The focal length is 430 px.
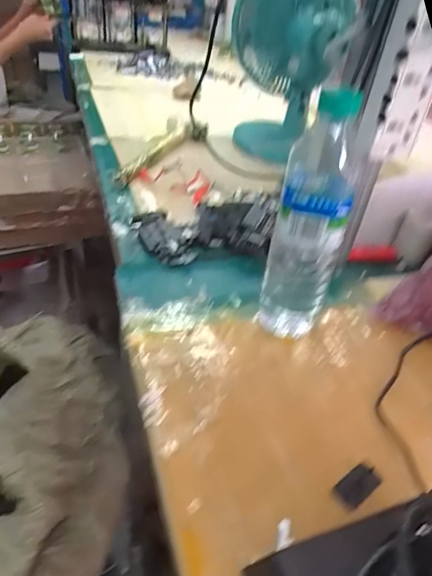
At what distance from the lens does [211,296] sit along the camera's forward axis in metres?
0.487

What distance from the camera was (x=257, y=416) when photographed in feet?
1.179

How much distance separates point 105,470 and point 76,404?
9.9 cm

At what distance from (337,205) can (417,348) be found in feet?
0.582

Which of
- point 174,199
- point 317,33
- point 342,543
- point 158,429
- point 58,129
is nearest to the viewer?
point 342,543

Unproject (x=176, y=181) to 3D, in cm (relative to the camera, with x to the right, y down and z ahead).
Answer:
(-6.2, -16.7, 68.3)

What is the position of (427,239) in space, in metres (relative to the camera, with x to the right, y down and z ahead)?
(0.266, -0.061, 0.548)

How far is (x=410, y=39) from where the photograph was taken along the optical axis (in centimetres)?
36.8

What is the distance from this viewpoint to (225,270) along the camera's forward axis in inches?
20.62

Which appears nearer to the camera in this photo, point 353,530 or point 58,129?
point 353,530

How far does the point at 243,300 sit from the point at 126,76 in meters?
0.949

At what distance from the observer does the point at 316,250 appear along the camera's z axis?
386 mm

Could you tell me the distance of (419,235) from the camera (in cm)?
55.5

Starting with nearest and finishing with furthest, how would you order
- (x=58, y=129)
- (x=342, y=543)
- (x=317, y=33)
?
1. (x=342, y=543)
2. (x=317, y=33)
3. (x=58, y=129)

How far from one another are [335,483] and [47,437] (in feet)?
1.193

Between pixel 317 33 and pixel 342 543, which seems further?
pixel 317 33

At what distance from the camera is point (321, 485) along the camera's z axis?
0.318 m

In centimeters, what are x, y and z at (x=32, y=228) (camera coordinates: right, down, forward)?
(-40.6, -13.2, 96.5)

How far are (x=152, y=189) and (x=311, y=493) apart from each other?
0.484m

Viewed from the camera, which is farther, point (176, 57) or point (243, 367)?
point (176, 57)

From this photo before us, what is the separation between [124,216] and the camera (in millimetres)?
593

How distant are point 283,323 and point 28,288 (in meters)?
1.250

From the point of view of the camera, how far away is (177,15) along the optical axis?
203.4 centimetres
